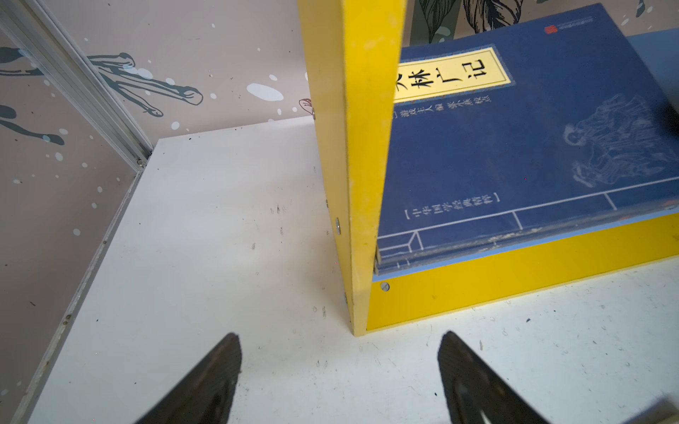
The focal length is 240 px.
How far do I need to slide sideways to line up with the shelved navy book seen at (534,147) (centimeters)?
Right: 10.9 cm.
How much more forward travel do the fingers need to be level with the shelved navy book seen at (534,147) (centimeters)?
6.8 cm.
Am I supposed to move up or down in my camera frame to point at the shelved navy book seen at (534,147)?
Up.
